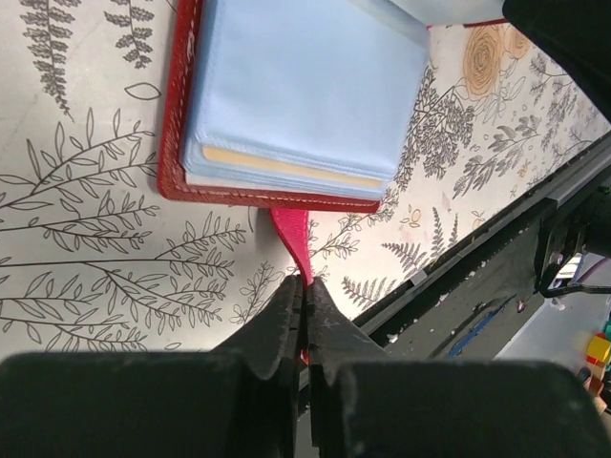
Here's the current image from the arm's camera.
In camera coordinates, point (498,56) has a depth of 22 centimeters.
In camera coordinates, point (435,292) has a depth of 27 centimeters.
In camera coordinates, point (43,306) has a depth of 11 centimeters.
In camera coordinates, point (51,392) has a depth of 3 centimeters.
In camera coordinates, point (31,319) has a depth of 11 centimeters.
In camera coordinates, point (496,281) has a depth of 32 centimeters.
